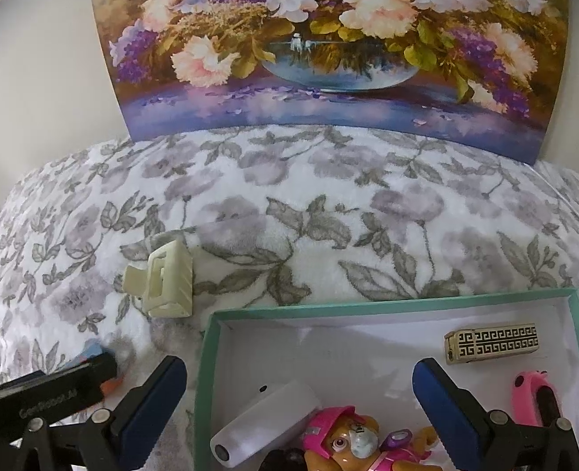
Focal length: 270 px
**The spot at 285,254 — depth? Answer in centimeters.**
Approx. 20.2 centimetres.

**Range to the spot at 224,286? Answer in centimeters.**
Approx. 19.4 centimetres.

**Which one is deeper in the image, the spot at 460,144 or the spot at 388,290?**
The spot at 460,144.

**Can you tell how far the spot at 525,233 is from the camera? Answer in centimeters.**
Approx. 19.4 centimetres.

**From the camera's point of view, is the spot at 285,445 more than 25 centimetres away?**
No.

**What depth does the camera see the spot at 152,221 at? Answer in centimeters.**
Approx. 24.4 centimetres.

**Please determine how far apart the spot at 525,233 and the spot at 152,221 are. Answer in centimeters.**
Approx. 36.8 centimetres.

